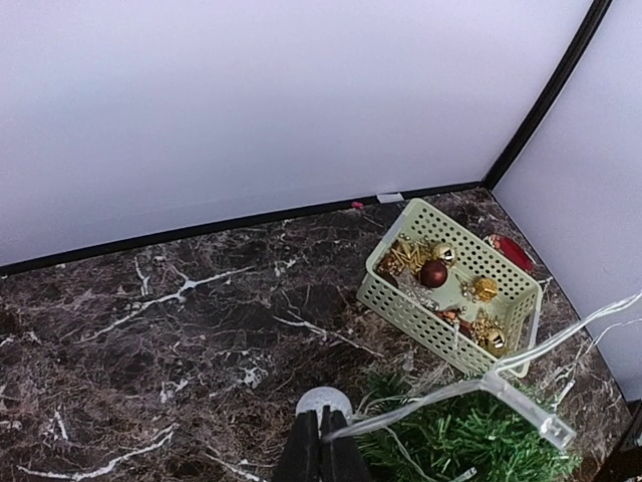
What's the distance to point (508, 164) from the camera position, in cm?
80.4cm

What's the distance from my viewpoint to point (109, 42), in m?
0.280m

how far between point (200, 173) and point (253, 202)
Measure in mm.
124mm

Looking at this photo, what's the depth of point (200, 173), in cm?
48.5cm

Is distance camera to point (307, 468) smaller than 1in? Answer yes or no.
no

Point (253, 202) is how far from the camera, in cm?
58.6cm

